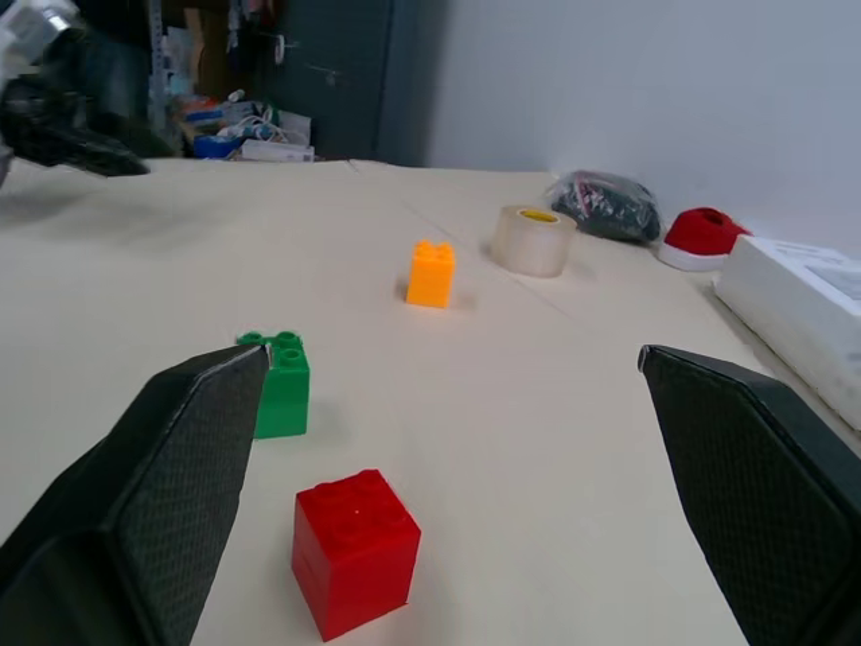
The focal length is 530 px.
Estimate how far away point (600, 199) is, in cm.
67.8
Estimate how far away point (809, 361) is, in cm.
37.9
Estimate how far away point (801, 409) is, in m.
0.068
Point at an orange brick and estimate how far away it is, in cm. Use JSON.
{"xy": [432, 276], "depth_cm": 38.8}
